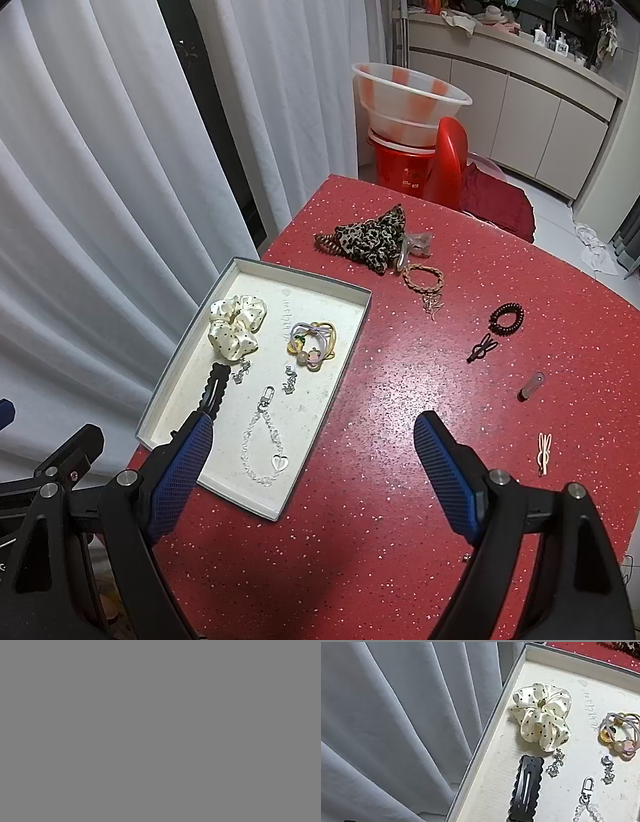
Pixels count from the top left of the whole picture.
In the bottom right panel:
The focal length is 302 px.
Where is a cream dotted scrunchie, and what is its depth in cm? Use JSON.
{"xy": [542, 715], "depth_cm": 32.2}
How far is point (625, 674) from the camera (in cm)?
37.7
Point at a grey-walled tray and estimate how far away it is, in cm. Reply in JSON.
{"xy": [483, 744], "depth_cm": 35.1}
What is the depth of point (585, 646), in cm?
44.0
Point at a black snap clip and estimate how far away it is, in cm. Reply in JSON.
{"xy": [527, 788], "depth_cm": 34.0}
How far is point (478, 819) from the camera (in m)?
0.336
